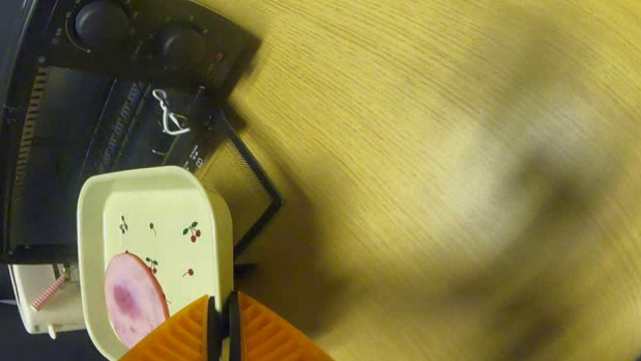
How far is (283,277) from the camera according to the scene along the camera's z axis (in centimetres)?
25.4

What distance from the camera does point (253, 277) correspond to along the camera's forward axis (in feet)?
0.89

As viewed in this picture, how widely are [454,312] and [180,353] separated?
0.529 feet

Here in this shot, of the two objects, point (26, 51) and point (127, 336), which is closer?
point (26, 51)

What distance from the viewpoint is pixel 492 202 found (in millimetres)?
173

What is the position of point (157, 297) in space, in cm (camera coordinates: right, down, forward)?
(-8.7, 7.7, 16.1)

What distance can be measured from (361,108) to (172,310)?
18.3cm

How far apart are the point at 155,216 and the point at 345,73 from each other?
0.16m

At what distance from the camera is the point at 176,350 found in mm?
90

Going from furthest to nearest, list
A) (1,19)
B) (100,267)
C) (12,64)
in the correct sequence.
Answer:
1. (1,19)
2. (100,267)
3. (12,64)

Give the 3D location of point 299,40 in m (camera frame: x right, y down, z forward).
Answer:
(-0.011, -0.124, 0.243)

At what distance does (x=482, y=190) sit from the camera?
17.7 centimetres

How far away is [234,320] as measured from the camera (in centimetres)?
11.4

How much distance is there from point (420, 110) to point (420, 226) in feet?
0.26

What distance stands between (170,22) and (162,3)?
18mm

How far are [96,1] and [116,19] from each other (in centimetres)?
1.9

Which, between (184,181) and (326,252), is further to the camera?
(326,252)

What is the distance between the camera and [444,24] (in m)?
0.18

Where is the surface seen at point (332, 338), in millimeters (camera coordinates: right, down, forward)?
(18, 133, 227)

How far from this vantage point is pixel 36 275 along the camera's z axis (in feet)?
1.10

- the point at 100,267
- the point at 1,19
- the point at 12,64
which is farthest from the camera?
the point at 1,19

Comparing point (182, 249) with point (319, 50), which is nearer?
point (182, 249)

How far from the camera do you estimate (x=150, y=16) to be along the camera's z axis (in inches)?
6.92
